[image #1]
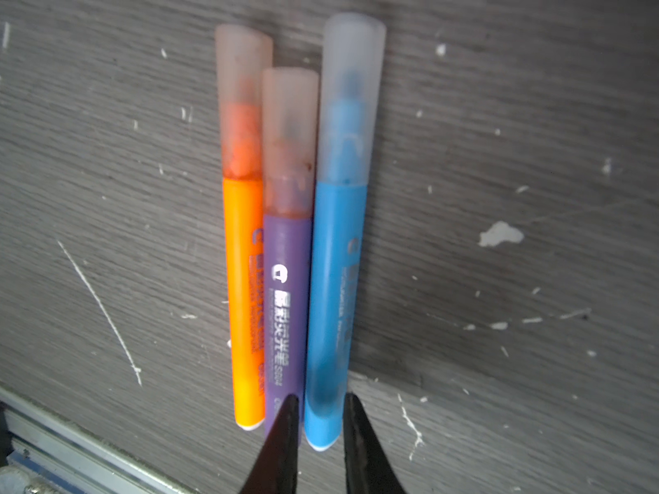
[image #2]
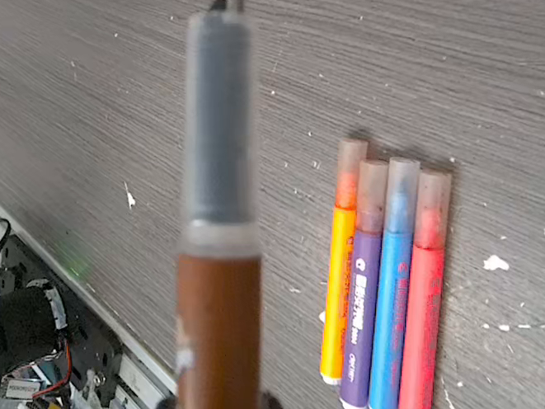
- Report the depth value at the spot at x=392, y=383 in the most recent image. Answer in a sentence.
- The picture puts the spot at x=392, y=383 in the most recent image at a depth of 32.2 centimetres.
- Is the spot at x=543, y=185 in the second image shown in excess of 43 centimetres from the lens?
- Nope
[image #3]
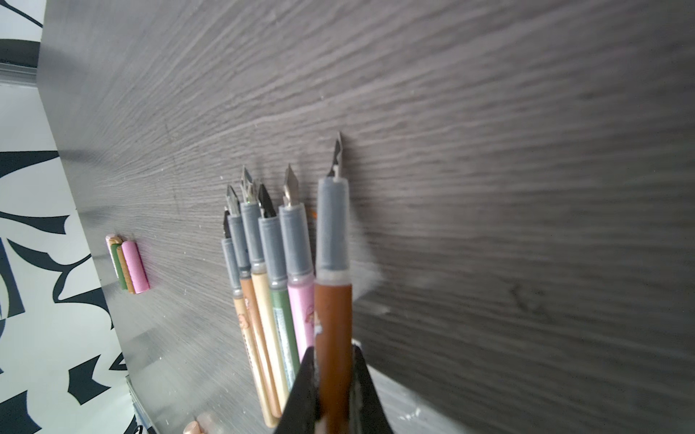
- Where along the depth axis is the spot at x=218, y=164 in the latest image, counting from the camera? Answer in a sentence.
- Measured from the camera, the spot at x=218, y=164 in the latest image is 13.4 centimetres away.
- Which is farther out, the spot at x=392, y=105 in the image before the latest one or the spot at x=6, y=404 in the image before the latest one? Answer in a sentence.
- Given the spot at x=392, y=105 in the image before the latest one and the spot at x=6, y=404 in the image before the latest one, the farther one from the lens is the spot at x=6, y=404 in the image before the latest one.
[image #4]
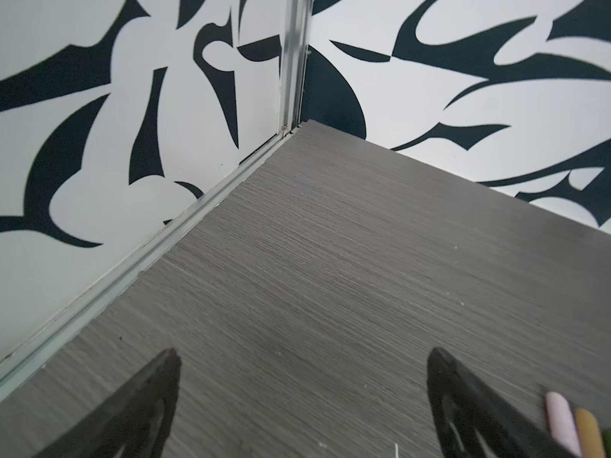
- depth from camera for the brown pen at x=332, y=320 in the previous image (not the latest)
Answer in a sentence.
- The camera's distance to the brown pen at x=332, y=320 in the previous image (not the latest) comes out to 7.1 centimetres.
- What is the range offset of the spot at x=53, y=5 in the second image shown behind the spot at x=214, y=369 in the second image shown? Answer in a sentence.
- The camera's distance to the spot at x=53, y=5 in the second image shown is greater than its distance to the spot at x=214, y=369 in the second image shown by 40.7 centimetres.
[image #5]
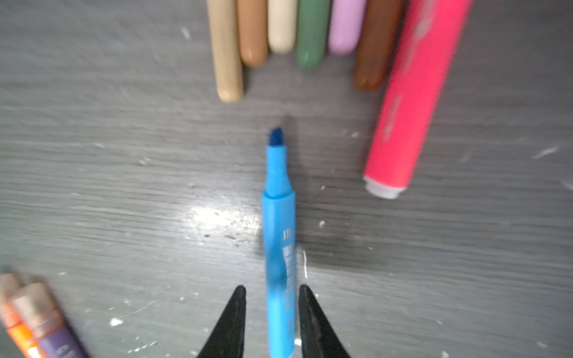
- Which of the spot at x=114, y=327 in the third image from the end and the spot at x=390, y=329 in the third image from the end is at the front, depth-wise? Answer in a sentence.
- Of the spot at x=114, y=327 in the third image from the end and the spot at x=390, y=329 in the third image from the end, the one in front from the camera's view is the spot at x=390, y=329 in the third image from the end.
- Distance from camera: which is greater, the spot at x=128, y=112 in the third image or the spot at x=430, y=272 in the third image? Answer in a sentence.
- Depth comparison of the spot at x=128, y=112 in the third image and the spot at x=430, y=272 in the third image: the farther is the spot at x=128, y=112 in the third image.
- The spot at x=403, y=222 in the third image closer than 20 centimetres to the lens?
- Yep
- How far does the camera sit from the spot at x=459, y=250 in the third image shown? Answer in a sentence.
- From the lens, the spot at x=459, y=250 in the third image shown is about 6.7 centimetres away.
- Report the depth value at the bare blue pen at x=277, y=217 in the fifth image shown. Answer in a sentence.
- The bare blue pen at x=277, y=217 in the fifth image shown is at a depth of 8.5 centimetres.
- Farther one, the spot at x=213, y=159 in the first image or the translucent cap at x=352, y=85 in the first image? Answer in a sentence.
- Of the spot at x=213, y=159 in the first image and the translucent cap at x=352, y=85 in the first image, the more remote from the camera is the spot at x=213, y=159 in the first image.
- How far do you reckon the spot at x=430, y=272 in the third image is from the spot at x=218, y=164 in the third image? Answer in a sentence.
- The spot at x=218, y=164 in the third image lies at a distance from the spot at x=430, y=272 in the third image of about 11.8 centimetres.
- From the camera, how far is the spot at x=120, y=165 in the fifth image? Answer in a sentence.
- The z-distance from the camera to the spot at x=120, y=165 in the fifth image is 10.6 centimetres.
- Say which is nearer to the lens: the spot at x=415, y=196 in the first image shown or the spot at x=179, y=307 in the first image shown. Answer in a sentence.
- Measured from the camera, the closer of the spot at x=415, y=196 in the first image shown and the spot at x=179, y=307 in the first image shown is the spot at x=415, y=196 in the first image shown.
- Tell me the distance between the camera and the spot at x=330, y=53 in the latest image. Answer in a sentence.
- The scene depth at the spot at x=330, y=53 in the latest image is 7.5 centimetres.
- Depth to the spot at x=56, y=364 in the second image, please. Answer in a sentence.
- The estimated depth of the spot at x=56, y=364 in the second image from the camera is 51.9 centimetres.
